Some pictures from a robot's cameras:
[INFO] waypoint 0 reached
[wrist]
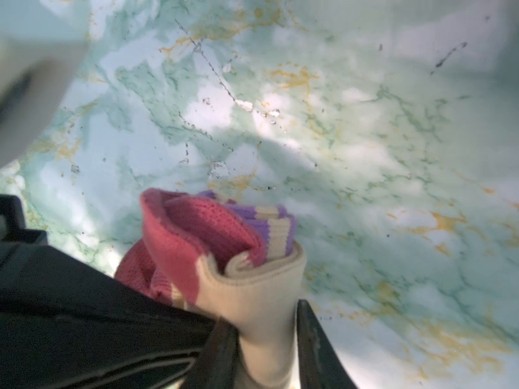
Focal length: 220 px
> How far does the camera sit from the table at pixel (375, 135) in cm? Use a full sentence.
From where the picture was taken, the table at pixel (375, 135) is about 9.5 cm away.
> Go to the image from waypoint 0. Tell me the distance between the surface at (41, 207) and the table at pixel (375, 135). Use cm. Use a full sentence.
As the crow flies, the surface at (41, 207) to the table at pixel (375, 135) is 24.7 cm.
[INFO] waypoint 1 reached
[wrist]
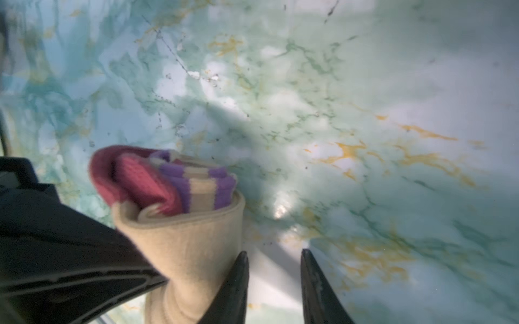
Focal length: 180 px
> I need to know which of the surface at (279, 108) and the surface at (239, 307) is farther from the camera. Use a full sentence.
Ranking the surface at (279, 108) and the surface at (239, 307) by depth, the farther comes out as the surface at (279, 108).
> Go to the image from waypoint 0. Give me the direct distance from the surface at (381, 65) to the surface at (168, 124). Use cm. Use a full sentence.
In the real scene, the surface at (381, 65) and the surface at (168, 124) are separated by 11.7 cm, point to point.
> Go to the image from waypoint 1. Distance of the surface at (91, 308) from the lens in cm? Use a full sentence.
The camera sees the surface at (91, 308) at a depth of 9.0 cm.
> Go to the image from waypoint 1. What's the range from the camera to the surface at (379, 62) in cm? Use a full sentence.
The distance between the lens and the surface at (379, 62) is 7.8 cm.
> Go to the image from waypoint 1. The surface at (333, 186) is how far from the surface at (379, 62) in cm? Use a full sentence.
The direct distance between the surface at (379, 62) and the surface at (333, 186) works out to 5.5 cm.
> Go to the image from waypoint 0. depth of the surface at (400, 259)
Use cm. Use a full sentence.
The photo places the surface at (400, 259) at a depth of 9.5 cm.
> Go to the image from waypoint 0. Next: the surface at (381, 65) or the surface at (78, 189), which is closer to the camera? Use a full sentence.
Comparing the surface at (381, 65) with the surface at (78, 189), the nearer to the camera is the surface at (381, 65).
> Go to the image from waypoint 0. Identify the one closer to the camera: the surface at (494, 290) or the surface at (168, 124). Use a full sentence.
Depth-wise, of the surface at (494, 290) and the surface at (168, 124), the nearer is the surface at (494, 290).
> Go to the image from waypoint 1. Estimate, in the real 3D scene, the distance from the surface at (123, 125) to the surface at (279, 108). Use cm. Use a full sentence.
Measured in 3D, the distance from the surface at (123, 125) to the surface at (279, 108) is 14.1 cm.
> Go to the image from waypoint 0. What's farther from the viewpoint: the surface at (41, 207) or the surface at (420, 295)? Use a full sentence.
As for the surface at (41, 207) and the surface at (420, 295), the farther away is the surface at (41, 207).
